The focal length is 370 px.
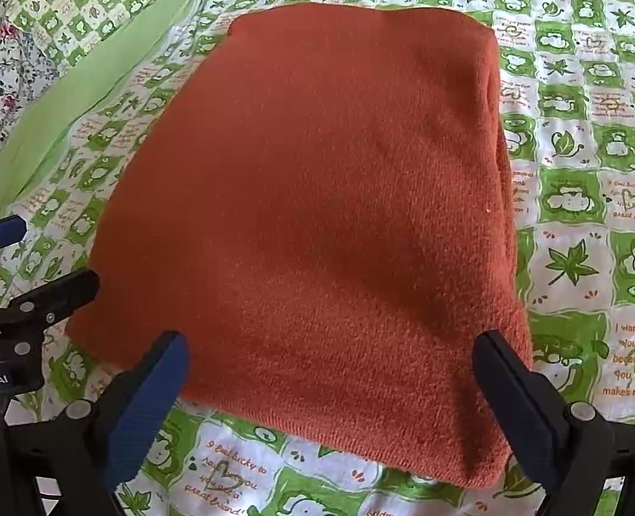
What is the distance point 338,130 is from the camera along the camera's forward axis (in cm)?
17.8

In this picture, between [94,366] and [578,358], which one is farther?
[94,366]

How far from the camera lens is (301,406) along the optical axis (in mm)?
132

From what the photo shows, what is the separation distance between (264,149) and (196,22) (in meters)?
0.354

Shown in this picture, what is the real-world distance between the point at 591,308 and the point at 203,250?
0.598ft

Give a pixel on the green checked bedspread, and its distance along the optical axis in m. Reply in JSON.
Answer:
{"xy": [630, 172], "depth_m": 0.156}

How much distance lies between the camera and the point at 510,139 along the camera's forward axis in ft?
0.665

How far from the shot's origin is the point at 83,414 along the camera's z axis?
6.7 centimetres

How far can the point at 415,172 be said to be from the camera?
0.151 m

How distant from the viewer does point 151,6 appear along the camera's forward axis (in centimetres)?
50.5

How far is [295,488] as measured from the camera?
0.138 meters

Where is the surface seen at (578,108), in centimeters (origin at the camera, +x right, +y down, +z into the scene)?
(18.6, -10.3, 19.5)

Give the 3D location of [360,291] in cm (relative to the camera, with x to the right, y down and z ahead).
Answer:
(1.7, 1.3, 14.2)

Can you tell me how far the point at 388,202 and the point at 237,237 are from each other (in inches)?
2.73

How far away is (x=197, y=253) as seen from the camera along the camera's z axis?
0.547ft

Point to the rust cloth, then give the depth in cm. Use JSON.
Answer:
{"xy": [322, 209], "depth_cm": 15.8}

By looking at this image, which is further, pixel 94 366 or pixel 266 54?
pixel 266 54

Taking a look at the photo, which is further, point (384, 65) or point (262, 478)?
point (384, 65)

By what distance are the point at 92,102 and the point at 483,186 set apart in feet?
1.508
